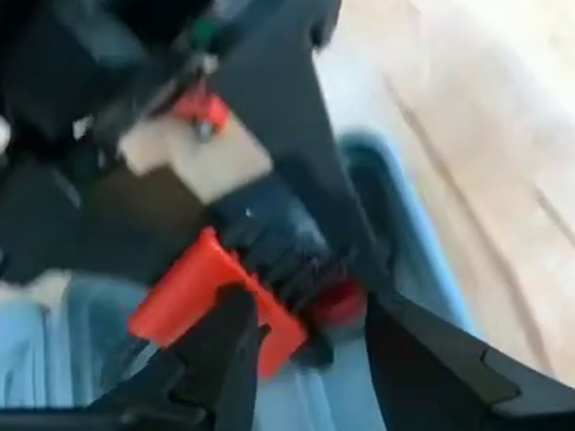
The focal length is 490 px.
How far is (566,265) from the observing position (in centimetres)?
13.8

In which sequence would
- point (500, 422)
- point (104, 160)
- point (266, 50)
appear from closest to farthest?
point (500, 422) < point (266, 50) < point (104, 160)

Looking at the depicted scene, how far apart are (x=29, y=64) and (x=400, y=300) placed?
0.273 ft

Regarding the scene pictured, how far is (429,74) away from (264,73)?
9.8 cm

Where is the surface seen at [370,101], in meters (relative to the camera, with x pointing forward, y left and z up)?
(0.184, -0.031, 0.042)

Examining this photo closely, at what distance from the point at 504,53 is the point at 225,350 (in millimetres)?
149

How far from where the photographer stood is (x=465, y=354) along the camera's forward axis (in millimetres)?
72

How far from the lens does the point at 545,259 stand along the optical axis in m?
0.14

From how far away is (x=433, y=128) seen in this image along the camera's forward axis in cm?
17.0

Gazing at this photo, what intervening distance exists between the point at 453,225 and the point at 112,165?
0.10m

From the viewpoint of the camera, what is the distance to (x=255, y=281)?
11.7 cm

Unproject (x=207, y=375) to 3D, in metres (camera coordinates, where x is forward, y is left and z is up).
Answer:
(0.064, 0.011, -0.021)

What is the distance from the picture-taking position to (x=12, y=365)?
172 millimetres

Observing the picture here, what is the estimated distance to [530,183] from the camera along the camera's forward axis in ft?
0.49

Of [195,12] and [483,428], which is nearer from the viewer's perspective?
[483,428]

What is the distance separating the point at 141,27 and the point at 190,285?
2.28 inches

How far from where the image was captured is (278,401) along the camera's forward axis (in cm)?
14.9

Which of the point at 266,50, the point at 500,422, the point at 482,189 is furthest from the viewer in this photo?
the point at 482,189

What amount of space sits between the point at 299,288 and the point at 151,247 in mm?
37

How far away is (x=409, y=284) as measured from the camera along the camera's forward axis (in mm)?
134

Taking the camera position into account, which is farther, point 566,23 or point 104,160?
point 566,23

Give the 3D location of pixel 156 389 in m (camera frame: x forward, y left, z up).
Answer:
(0.060, 0.016, -0.022)
